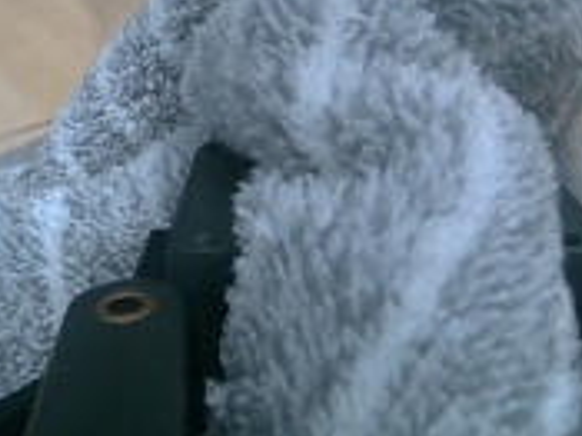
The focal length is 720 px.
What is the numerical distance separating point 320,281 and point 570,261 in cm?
2.8

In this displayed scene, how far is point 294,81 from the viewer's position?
0.276ft

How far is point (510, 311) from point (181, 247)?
0.035 meters

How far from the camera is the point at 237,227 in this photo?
8.1 cm

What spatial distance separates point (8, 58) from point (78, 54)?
2.4 centimetres

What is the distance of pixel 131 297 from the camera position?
0.252ft

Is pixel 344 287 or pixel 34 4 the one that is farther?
pixel 34 4

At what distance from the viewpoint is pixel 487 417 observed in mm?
65

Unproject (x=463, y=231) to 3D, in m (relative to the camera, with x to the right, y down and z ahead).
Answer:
(0.017, 0.001, 0.072)

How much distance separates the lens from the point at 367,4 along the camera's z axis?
8.5 centimetres

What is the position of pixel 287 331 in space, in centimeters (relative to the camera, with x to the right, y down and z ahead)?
(0.0, 1.1, 7.3)

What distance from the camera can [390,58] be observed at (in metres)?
0.082

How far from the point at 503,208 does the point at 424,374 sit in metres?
0.019

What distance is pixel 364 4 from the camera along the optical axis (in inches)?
3.33

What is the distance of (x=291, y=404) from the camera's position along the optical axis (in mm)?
70

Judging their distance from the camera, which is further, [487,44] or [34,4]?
[34,4]

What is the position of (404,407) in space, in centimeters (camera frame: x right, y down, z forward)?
(1.0, 1.7, 6.6)

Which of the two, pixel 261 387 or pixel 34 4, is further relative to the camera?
pixel 34 4

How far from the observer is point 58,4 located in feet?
0.835

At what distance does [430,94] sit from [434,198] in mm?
12
